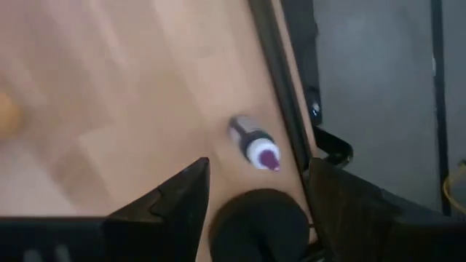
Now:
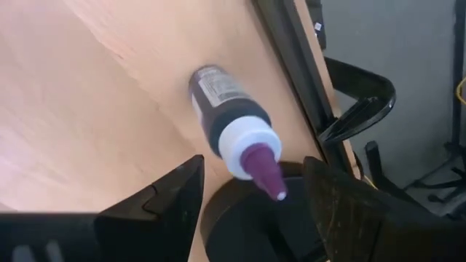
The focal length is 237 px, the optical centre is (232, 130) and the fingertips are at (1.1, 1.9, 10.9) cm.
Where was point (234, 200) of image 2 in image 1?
[235, 209]
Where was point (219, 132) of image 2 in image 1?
[247, 145]
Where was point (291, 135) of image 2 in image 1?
[284, 171]
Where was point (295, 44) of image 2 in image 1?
[294, 113]
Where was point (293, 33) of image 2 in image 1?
[292, 106]
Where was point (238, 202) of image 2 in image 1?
[238, 210]
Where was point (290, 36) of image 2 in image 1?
[291, 107]
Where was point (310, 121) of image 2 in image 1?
[298, 162]
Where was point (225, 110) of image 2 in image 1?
[251, 135]
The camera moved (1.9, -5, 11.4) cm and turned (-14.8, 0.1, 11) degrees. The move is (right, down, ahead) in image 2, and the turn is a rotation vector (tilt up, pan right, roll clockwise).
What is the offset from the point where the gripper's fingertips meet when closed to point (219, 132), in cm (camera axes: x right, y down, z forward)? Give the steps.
In image 1: (247, 145)
Lens distortion: small
Without the rotation = (247, 145) rotated by (14.8, -0.1, -11) degrees = (244, 80)
Parallax in y = 80 - 132 = -52 px
Pixels from centre = 80 - 130 = -50 px
Depth = (focal length × move down - pixels from centre × move ahead) / parallax = (237 × (-5) - (-50) × 11.4) / (-52) = (-1185 - (-570)) / (-52) = -615 / (-52) = 11.8 cm
Right of the camera = (x - centre x) × depth / focal length = (219 - 232) × 11.8 / 237 = -0.6 cm
Down from the camera = (y - centre y) × depth / focal length = (132 - 130) × 11.8 / 237 = 0.1 cm
Offset = (right, down, depth) - fingertips = (-0.6, 0.1, 11.8) - (1.1, 1.9, 10.9) = (-1.7, -1.8, 0.9) cm
Would closing now pinch that exact spot? maybe
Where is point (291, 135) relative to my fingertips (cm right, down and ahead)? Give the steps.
In image 1: (284, 171)
Lens distortion: small
Without the rotation = (284, 171) rotated by (14.8, -0.1, -11) degrees = (284, 99)
Parallax in y = 99 - 135 = -36 px
Pixels from centre = 99 - 130 = -31 px
Depth = (focal length × move down - pixels from centre × move ahead) / parallax = (237 × (-5) - (-31) × 11.4) / (-36) = (-1185 - (-353.4)) / (-36) = -831.6 / (-36) = 23.1 cm
Right of the camera = (x - centre x) × depth / focal length = (291 - 232) × 23.1 / 237 = 5.8 cm
Down from the camera = (y - centre y) × depth / focal length = (135 - 130) × 23.1 / 237 = 0.5 cm
Offset = (right, down, depth) - fingertips = (5.8, 0.5, 23.1) - (1.1, 1.9, 10.9) = (4.7, -1.4, 12.2) cm
Would closing now pinch that exact spot? no
